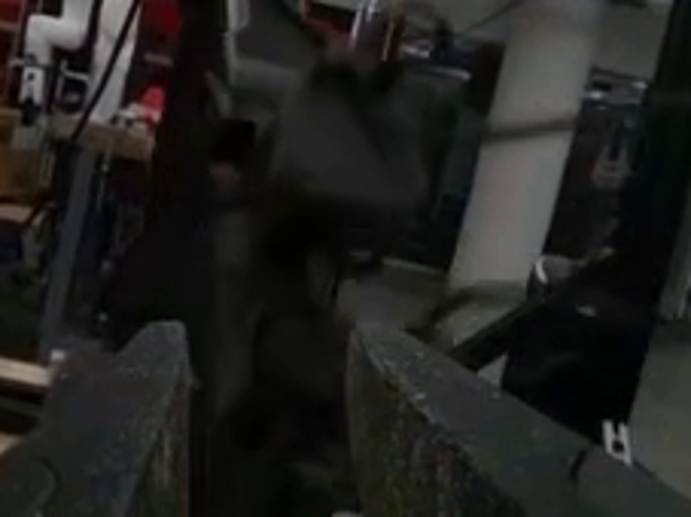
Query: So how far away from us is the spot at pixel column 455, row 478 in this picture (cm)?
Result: Around 7.7 cm.
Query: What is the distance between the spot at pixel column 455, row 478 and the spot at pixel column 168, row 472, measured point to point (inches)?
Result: Around 1.0 in.
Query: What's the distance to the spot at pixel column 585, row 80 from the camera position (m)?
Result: Around 5.051 m.
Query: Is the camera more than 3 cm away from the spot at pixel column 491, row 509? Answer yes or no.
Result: Yes.
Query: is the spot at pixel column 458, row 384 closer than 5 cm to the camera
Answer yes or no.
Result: No.
